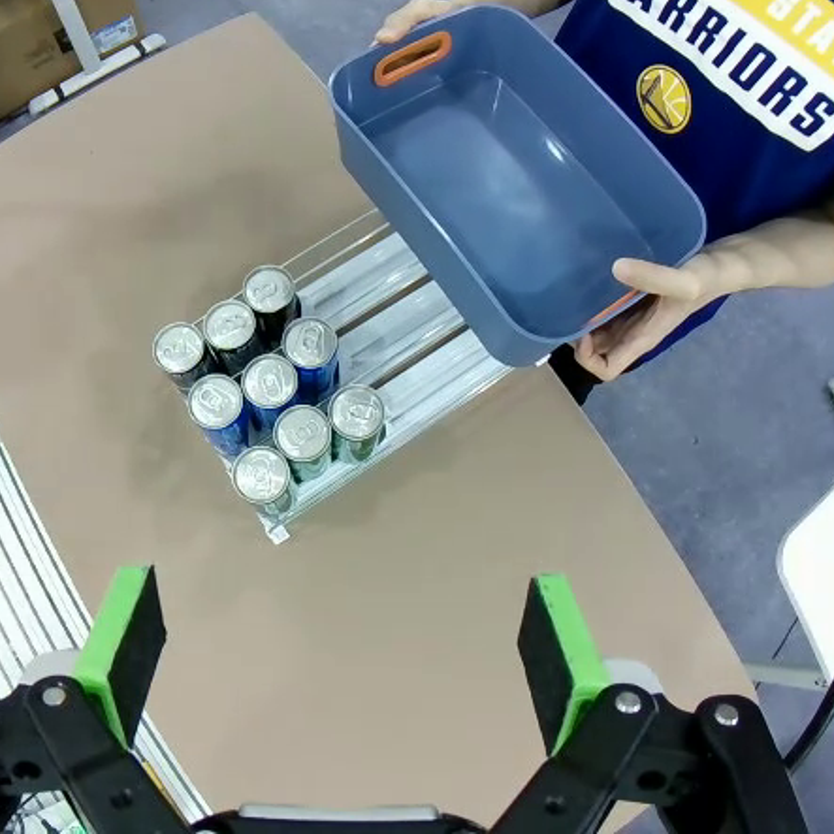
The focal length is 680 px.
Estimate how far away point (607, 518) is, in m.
0.72
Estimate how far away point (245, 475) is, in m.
0.60
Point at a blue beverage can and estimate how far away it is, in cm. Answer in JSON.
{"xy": [270, 377], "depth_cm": 61.9}
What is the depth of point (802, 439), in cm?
164.5
